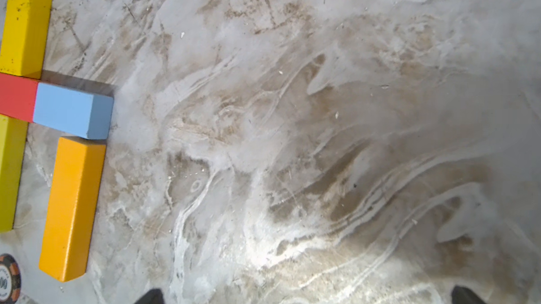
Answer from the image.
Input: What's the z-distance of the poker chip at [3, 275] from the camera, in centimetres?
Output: 24.8 cm
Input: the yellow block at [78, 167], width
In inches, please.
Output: 1.3 in
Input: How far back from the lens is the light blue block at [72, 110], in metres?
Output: 0.207 m
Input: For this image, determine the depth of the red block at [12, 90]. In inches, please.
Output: 9.1 in
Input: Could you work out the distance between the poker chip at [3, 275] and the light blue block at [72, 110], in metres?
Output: 0.157 m
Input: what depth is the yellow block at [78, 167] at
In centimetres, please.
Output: 20.4 cm
